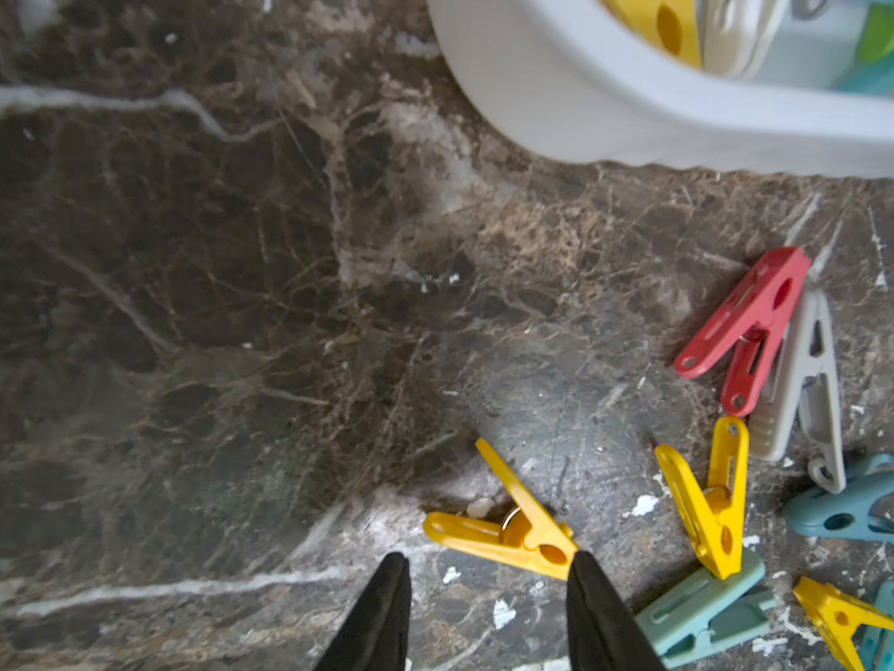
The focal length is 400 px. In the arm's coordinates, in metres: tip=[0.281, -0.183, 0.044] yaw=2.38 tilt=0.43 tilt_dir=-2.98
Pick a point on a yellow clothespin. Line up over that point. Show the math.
Yellow clothespin: at (529, 542)
Spot straight below the gripper: (462, 513)
Gap right in the image ≈ 0.020 m
Gap up in the image ≈ -0.008 m
Image right, in the arm's axes = (cos(yaw), sin(yaw)) = (cos(2.38), sin(2.38)) = (-0.724, 0.690)
Image up, in the arm's axes = (-sin(yaw), cos(yaw)) = (-0.690, -0.724)
Move = gap right × image right + gap up × image up = 0.020 × (-0.724, 0.690) + (-0.008) × (-0.690, -0.724) = (-0.009, 0.020) m
Goal = tip + move = (0.281, -0.183) + (-0.009, 0.020) = (0.272, -0.163) m
Length of the move = √((-0.009)² + 0.020²) = 0.022 m
Lined up before the move (within 0.02 m)? 0.022 ≥ 0.02, so no
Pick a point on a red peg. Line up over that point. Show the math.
Red peg: at (748, 319)
Spot straight below the gripper: (462, 513)
Gap right in the image ≈ 0.095 m
Gap up in the image ≈ 0.055 m
Image right, in the arm's axes = (cos(yaw), sin(yaw)) = (cos(2.38), sin(2.38)) = (-0.724, 0.690)
Image up, in the arm's axes = (-sin(yaw), cos(yaw)) = (-0.690, -0.724)
Move = gap right × image right + gap up × image up = 0.095 × (-0.724, 0.690) + 0.055 × (-0.690, -0.724) = (-0.107, 0.026) m
Goal = tip + move = (0.281, -0.183) + (-0.107, 0.026) = (0.174, -0.157) m
Length of the move = √((-0.107)² + 0.026²) = 0.110 m
Lined up before the move (within 0.02 m)? 0.110 ≥ 0.02, so no
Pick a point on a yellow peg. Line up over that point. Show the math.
Yellow peg: at (709, 508)
Spot straight below the gripper: (462, 513)
Gap right in the image ≈ 0.087 m
Gap up in the image ≈ -0.007 m
Image right, in the arm's axes = (cos(yaw), sin(yaw)) = (cos(2.38), sin(2.38)) = (-0.724, 0.690)
Image up, in the arm's axes = (-sin(yaw), cos(yaw)) = (-0.690, -0.724)
Move = gap right × image right + gap up × image up = 0.087 × (-0.724, 0.690) + (-0.007) × (-0.690, -0.724) = (-0.058, 0.065) m
Goal = tip + move = (0.281, -0.183) + (-0.058, 0.065) = (0.223, -0.118) m
Length of the move = √((-0.058)² + 0.065²) = 0.087 m
Lined up before the move (within 0.02 m)? 0.087 ≥ 0.02, so no
